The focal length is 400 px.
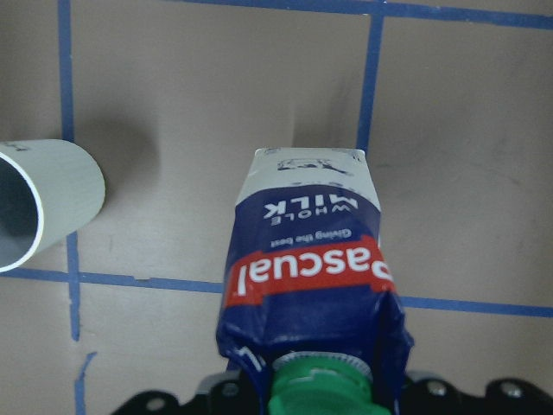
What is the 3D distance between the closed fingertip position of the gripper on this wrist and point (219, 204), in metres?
0.199

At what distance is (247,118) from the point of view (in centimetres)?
32.3

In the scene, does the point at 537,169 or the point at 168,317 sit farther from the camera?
the point at 168,317

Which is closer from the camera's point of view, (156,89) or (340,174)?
(340,174)

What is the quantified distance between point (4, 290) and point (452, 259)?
1.314 ft

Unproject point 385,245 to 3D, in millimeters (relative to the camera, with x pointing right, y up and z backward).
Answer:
(92, -32, -345)

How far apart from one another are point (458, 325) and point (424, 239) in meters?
0.089

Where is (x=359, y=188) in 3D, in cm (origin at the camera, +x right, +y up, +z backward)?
(3.4, 0.8, -16.6)

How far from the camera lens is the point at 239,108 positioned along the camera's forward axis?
32.1 cm

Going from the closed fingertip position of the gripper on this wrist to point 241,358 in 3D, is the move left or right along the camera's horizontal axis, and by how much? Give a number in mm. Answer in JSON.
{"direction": "left", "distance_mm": 22}

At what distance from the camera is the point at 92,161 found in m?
0.328

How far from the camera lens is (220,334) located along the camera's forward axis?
0.383 ft

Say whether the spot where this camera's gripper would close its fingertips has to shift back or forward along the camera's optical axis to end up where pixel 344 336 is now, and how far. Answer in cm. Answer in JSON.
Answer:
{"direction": "back", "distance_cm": 4.9}

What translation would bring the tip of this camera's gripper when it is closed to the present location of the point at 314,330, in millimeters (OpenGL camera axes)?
(-2, 24, 49)

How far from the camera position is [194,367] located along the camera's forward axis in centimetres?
37.6

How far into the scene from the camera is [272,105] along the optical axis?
0.320 metres

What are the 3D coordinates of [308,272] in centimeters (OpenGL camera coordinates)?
(0.9, -1.9, -12.0)

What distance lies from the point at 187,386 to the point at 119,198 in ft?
0.618

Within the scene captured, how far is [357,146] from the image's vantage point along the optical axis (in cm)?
32.6

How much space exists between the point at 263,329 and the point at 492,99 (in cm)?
29.1

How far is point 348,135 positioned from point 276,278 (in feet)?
0.742

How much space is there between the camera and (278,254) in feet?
0.418

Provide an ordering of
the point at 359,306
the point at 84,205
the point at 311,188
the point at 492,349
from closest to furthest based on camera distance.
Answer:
the point at 359,306 → the point at 311,188 → the point at 84,205 → the point at 492,349

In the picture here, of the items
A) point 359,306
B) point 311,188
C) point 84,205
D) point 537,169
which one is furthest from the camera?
point 537,169

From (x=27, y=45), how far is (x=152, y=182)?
14.3 centimetres

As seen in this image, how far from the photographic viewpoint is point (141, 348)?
37.3 centimetres

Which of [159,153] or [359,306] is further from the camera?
[159,153]
